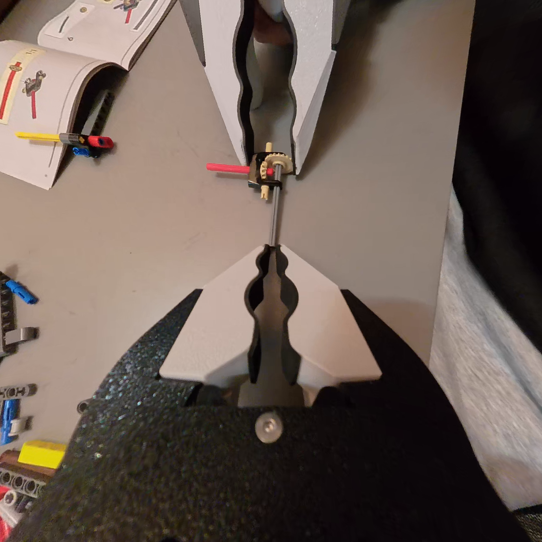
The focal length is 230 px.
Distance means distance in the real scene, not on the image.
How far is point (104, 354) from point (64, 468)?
4.65 inches

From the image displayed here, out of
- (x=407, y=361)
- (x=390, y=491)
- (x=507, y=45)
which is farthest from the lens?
(x=507, y=45)

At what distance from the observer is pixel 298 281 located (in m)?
0.101

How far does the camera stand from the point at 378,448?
0.154 feet

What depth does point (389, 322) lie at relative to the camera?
0.137 m

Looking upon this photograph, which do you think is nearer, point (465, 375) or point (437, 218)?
point (437, 218)

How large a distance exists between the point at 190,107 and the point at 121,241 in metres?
0.125

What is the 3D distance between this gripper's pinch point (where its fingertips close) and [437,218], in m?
0.112

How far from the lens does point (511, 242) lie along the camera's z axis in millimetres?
153

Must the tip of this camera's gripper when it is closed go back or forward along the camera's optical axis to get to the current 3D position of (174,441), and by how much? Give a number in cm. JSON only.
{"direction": "back", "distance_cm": 10.5}

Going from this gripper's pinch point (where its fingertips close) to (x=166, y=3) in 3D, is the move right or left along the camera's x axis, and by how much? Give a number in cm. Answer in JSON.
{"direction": "left", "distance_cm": 10.0}

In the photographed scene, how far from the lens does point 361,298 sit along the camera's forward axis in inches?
5.58

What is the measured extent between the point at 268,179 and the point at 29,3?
34.0 cm

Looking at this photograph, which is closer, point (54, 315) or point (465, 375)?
point (54, 315)

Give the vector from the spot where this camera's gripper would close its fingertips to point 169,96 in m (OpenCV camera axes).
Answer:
(-0.087, -0.135, 0.041)

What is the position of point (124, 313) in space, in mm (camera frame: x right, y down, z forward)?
(-97, 28, 150)

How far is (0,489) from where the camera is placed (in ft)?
0.415

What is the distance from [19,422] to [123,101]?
0.244m

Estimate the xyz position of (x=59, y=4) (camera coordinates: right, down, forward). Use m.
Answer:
(-0.218, -0.274, 0.235)

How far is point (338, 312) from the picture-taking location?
0.086 m

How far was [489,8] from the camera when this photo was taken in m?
0.207

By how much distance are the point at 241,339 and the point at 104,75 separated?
277 mm

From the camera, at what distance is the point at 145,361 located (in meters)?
0.068

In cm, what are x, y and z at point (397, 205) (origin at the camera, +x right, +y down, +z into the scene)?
(8.6, -4.5, 15.5)

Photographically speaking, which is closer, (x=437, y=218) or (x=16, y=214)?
(x=437, y=218)

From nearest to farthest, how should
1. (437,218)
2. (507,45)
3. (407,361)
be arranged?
(407,361) → (437,218) → (507,45)

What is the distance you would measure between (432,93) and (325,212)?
12.9 cm
